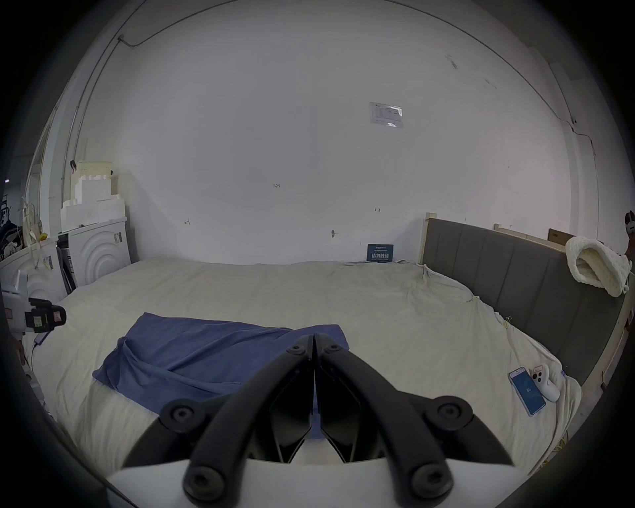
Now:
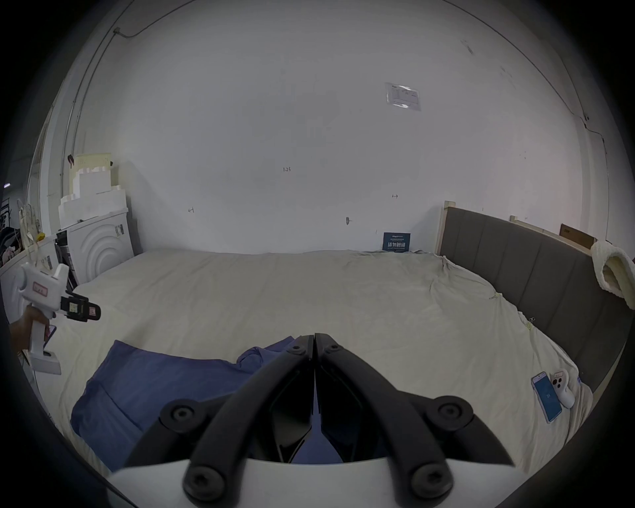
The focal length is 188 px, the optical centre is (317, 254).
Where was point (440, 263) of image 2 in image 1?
[420, 271]
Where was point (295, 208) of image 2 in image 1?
[284, 222]
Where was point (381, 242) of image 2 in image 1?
[365, 253]
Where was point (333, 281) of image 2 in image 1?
[317, 288]
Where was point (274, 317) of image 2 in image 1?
[260, 318]
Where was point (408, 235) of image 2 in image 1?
[391, 246]
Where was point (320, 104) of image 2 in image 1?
[308, 124]
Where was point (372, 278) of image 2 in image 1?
[353, 285]
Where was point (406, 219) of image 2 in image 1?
[390, 231]
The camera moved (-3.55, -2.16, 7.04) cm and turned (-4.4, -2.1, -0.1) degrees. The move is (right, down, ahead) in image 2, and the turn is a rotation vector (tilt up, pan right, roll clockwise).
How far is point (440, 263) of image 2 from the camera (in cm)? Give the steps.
Match in image 1: (420, 271)
Lens distortion: too large to triangulate
Depth by eye: about 81.9 cm
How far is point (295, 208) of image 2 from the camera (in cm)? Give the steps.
Match in image 1: (284, 222)
Lens distortion: small
Corrected for the turn = (284, 222) rotated by (4.4, 2.1, 0.1) degrees = (291, 207)
Parallax in x = 291 - 295 = -4 px, too small to triangulate
Depth by eye: about 102.5 cm
